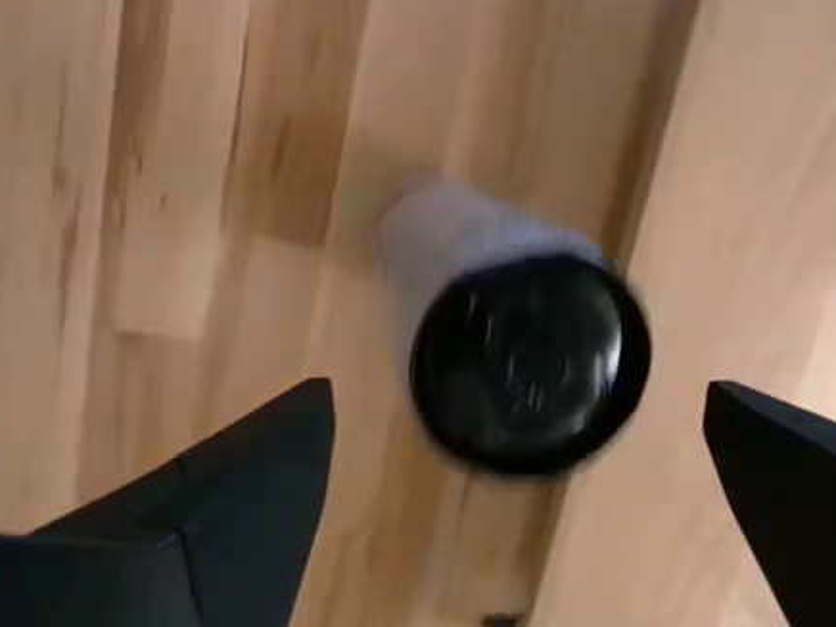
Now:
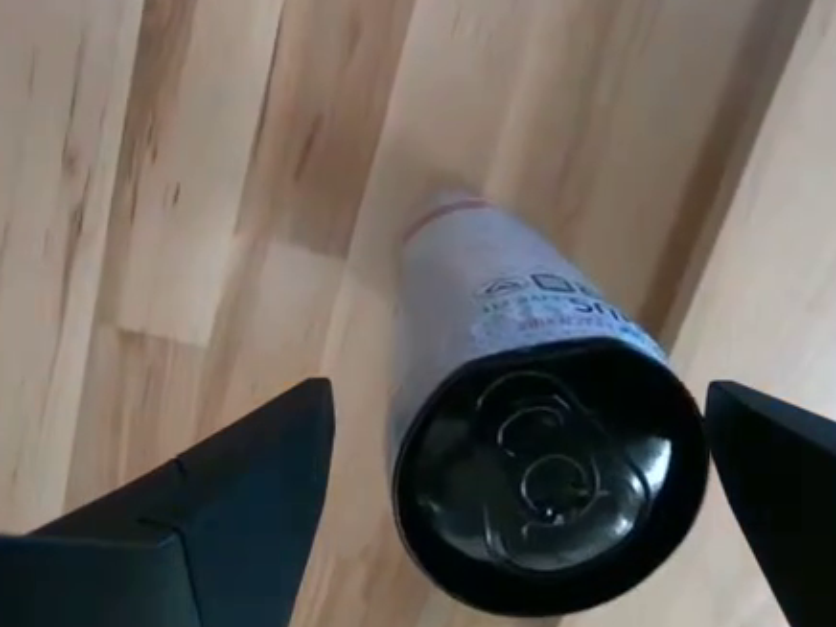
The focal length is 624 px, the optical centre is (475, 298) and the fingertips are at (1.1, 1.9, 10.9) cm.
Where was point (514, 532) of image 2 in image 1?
[508, 413]
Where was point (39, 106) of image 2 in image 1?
[27, 131]
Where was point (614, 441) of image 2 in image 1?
[580, 334]
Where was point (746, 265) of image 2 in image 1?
[672, 227]
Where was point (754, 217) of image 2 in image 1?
[674, 184]
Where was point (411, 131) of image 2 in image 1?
[372, 127]
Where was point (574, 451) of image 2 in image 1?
[550, 346]
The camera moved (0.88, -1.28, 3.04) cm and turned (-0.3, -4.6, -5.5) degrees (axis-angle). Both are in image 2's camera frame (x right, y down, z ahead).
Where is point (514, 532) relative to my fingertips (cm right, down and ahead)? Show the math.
In image 1: (508, 413)
Lens distortion: small
Without the rotation = (508, 413) rotated by (0.3, 4.6, 5.5) degrees = (547, 415)
Parallax in y = 415 - 532 = -117 px
Pixels from centre = 415 - 298 = 117 px
Depth = (focal length · move down - pixels from centre · move ahead) / parallax = (624 · (-1.28) - 117 · 3.04) / (-117) = (-798.72 - 355.68) / (-117) = -1154.4 / (-117) = 9.9 cm
Right of the camera = (x - centre x) · depth / focal length = (514 - 475) · 9.9 / 624 = 0.6 cm
Down from the camera = (y - centre y) · depth / focal length = (532 - 298) · 9.9 / 624 = 3.7 cm
Offset = (right, down, depth) - fingertips = (0.6, 3.7, 9.9) - (1.1, 1.9, 10.9) = (-0.5, 1.8, -1.0) cm
Between the fingers? maybe
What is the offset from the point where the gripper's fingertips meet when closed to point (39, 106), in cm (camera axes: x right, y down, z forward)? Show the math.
In image 1: (27, 131)
Lens distortion: small
Without the rotation = (27, 131) rotated by (0.3, 4.6, 5.5) degrees = (115, 98)
Parallax in x = 115 - 39 = 76 px
Pixels from centre = 115 - 475 = -360 px
Depth = (focal length · move right - pixels from centre · move ahead) / parallax = (624 · 0.88 - (-360) · 3.04) / 76 = (549.12 - (-1094.4)) / 76 = 1643.52 / 76 = 21.6 cm
Right of the camera ≈ -15.3 cm
Down from the camera ≈ -6.8 cm
Offset = (right, down, depth) - fingertips = (-15.3, -6.8, 21.6) - (1.1, 1.9, 10.9) = (-16.4, -8.7, 10.7) cm
Between the fingers? no
